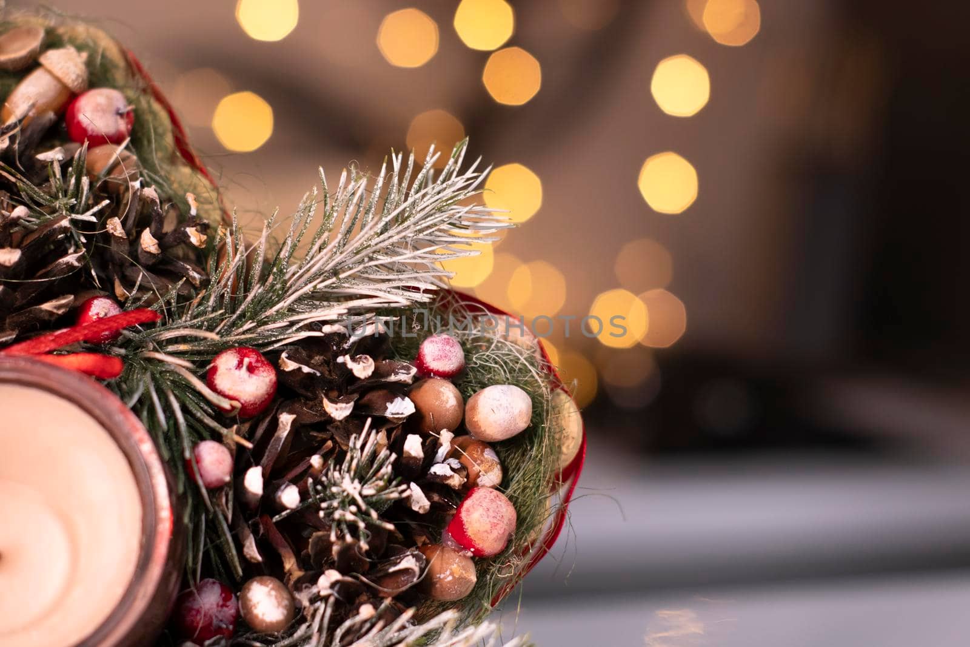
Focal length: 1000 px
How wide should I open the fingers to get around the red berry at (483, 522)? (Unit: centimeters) About 1.3 centimeters.
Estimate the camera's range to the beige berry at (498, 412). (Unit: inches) About 8.2 inches.
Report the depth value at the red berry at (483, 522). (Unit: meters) About 0.199 meters.
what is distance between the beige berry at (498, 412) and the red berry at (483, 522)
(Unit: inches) About 0.9 inches.
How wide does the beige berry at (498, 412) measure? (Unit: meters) About 0.012 meters.
